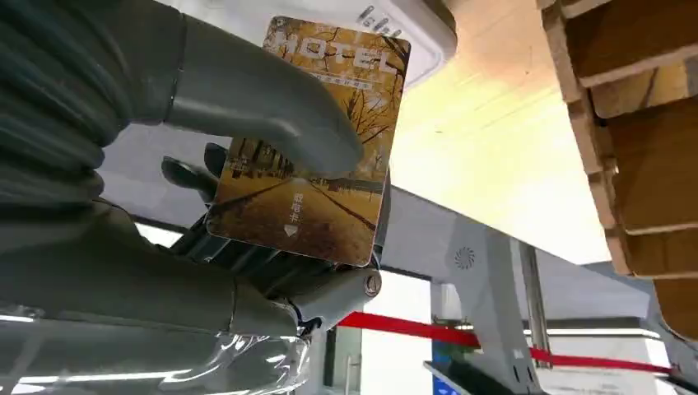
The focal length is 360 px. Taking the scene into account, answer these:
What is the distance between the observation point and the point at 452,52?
0.525 ft

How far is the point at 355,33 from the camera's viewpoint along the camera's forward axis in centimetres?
15.6

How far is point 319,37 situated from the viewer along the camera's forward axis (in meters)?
0.156

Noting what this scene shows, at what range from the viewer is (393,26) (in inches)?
5.86

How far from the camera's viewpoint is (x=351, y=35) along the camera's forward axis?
0.511 feet

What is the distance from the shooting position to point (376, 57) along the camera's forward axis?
0.509ft
